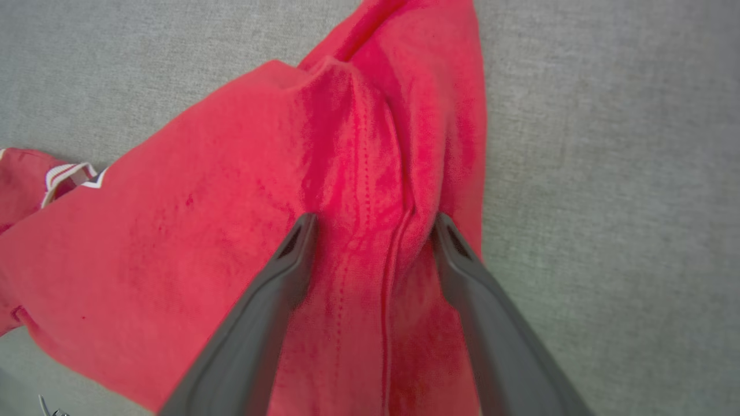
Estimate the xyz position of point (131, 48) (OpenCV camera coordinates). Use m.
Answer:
(-0.143, -0.094, 0.163)

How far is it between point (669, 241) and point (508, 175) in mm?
68

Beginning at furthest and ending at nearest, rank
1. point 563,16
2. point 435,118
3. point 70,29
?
1. point 70,29
2. point 563,16
3. point 435,118

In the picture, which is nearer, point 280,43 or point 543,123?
point 543,123

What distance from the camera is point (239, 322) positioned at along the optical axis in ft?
0.21

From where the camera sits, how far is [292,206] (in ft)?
0.35

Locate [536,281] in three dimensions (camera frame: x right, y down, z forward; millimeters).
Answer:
(68, 31, 112)

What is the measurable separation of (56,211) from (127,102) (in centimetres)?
7.0

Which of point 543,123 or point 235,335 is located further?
point 543,123

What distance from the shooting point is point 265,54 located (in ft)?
0.47

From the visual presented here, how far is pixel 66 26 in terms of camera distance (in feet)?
0.59

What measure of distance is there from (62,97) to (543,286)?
29.6 cm

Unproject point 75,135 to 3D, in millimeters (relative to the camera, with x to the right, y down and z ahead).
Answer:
(-184, -43, 168)

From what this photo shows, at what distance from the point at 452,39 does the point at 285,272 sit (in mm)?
108

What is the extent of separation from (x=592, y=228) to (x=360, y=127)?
0.327 ft

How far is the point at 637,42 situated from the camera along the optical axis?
11.2 centimetres

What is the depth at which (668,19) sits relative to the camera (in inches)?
4.34

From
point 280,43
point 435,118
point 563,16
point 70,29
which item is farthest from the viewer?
point 70,29

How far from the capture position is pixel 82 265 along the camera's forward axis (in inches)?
5.01

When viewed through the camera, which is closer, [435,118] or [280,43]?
[435,118]

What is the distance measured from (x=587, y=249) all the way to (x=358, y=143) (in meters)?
0.10

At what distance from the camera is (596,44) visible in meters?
0.11

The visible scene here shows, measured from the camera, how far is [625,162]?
10.9cm
